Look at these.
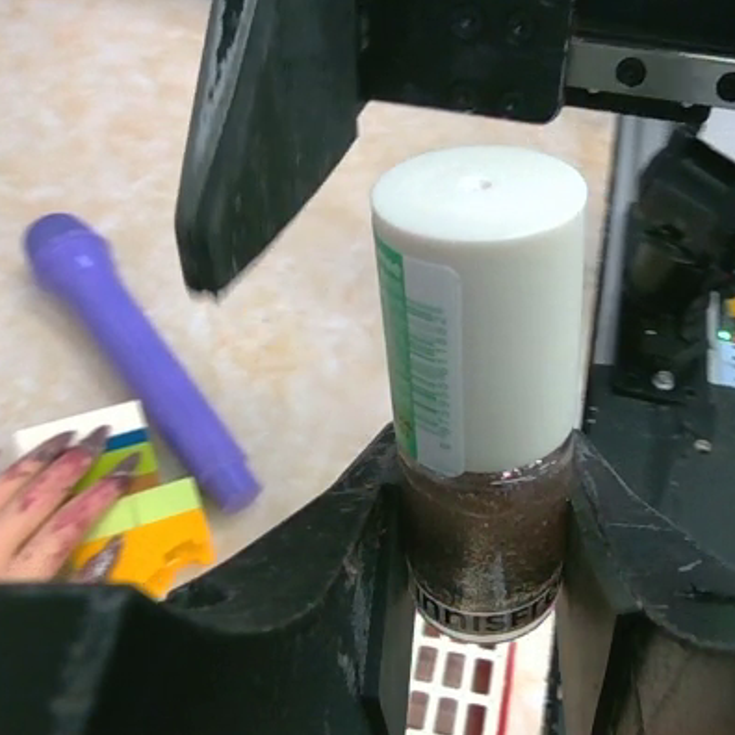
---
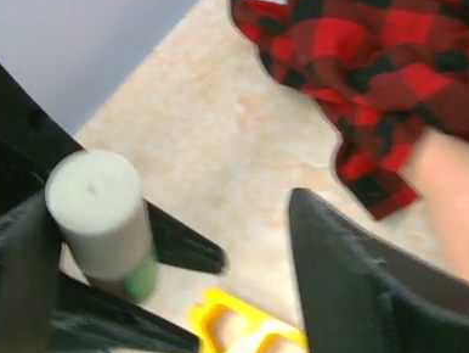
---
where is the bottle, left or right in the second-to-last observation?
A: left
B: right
B
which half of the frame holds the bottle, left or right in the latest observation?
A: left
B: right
A
